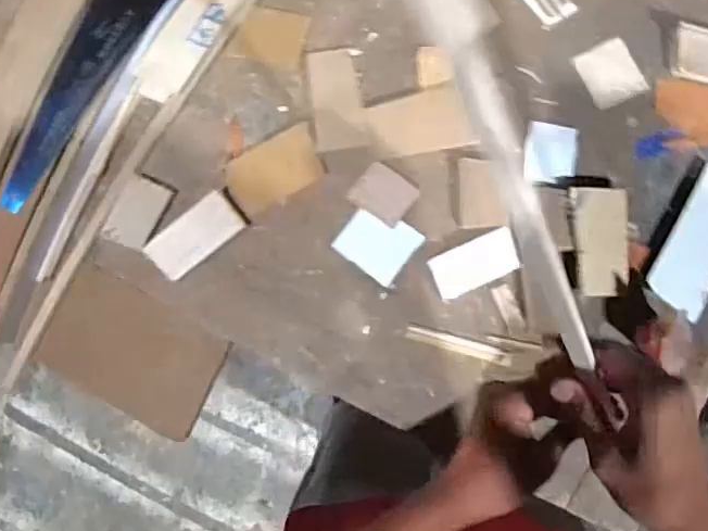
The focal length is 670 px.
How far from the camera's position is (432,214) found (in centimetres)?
67.3

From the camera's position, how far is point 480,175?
67.5cm

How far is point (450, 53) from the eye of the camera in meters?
0.69

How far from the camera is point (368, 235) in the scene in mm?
672

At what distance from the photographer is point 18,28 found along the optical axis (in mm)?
636

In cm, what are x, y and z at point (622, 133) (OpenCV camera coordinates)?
(28.8, -14.8, 68.0)

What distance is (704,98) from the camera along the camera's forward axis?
66.9 centimetres

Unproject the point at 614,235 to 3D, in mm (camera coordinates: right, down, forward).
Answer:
(265, -33, 651)

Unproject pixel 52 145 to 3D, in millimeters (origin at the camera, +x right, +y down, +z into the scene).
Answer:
(-314, -129, 644)

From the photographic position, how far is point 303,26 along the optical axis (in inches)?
27.04

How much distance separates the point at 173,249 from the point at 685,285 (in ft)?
1.74

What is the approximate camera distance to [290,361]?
2.221ft

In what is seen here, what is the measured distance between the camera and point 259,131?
0.69m
